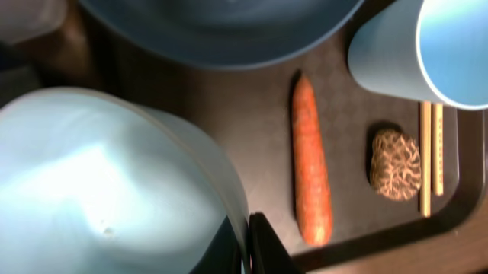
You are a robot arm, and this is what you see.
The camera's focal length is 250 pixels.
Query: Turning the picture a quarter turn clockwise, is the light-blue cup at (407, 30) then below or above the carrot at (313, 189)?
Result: below
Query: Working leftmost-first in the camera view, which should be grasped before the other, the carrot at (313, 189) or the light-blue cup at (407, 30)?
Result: the carrot
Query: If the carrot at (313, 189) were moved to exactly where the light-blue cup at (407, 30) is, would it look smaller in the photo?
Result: no
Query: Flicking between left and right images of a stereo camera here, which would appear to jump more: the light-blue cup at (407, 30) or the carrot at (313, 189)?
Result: the light-blue cup
